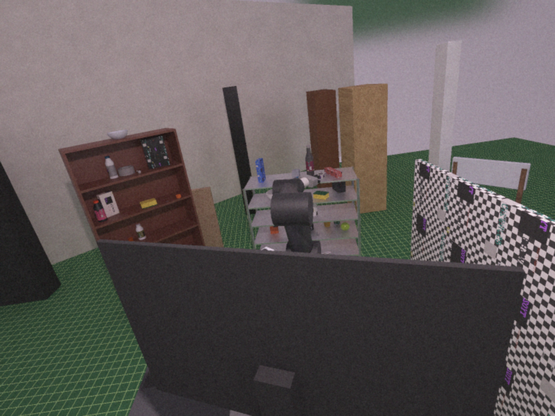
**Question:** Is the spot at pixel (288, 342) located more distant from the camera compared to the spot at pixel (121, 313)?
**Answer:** no

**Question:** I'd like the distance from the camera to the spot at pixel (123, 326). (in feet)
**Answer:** Estimated at 7.2 feet.

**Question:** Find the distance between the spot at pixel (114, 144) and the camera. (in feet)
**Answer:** Depth: 6.9 feet.

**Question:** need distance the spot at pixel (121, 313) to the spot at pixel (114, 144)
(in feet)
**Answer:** That's roughly 4.2 feet.

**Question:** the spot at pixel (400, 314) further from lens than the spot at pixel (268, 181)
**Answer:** no

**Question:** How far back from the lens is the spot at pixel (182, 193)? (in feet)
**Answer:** About 7.8 feet.

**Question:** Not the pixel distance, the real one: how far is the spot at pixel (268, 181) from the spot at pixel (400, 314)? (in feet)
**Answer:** approx 6.6 feet

